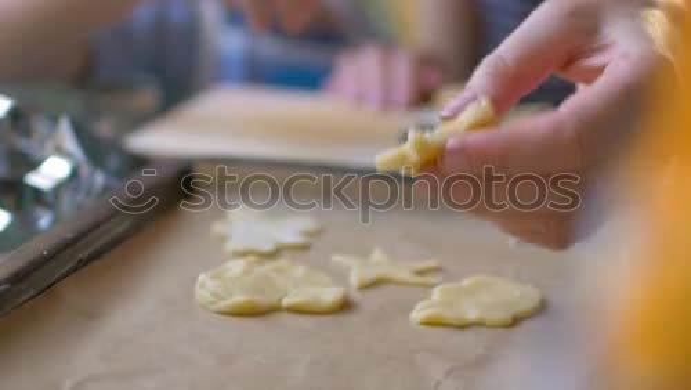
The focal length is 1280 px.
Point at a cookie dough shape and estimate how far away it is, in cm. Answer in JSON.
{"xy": [267, 288], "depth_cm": 66.3}
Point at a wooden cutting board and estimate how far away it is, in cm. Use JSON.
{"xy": [271, 129], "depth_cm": 88.5}
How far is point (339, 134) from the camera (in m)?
0.87
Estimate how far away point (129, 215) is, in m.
0.71
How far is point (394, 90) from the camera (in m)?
0.94
